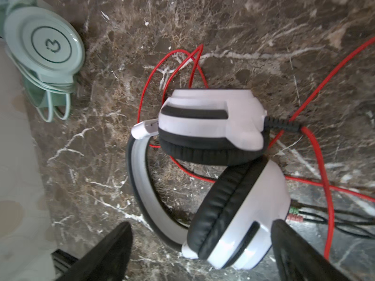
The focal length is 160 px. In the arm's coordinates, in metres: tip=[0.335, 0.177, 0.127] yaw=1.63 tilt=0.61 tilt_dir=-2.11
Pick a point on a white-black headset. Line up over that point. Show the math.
White-black headset: pixel (221, 126)
Going straight down, the gripper lands at: (211, 215)
Gap right in the image: about 0.003 m
Gap up in the image: about 0.056 m
Image right, in the arm's axes = (cos(yaw), sin(yaw)) = (cos(1.63), sin(1.63)) = (-0.059, 0.998)
Image up, in the arm's axes = (-sin(yaw), cos(yaw)) = (-0.998, -0.059)
Move = gap right * image right + gap up * image up = 0.003 * (-0.059, 0.998) + 0.056 * (-0.998, -0.059) = (-0.056, 0.000) m
Target = tip + move = (0.335, 0.177) + (-0.056, 0.000) = (0.279, 0.177) m
Length of the move = sqrt((-0.056)^2 + 0.000^2) = 0.056 m
Already lined up (within 0.02 m)? 0.056 >= 0.02, so no
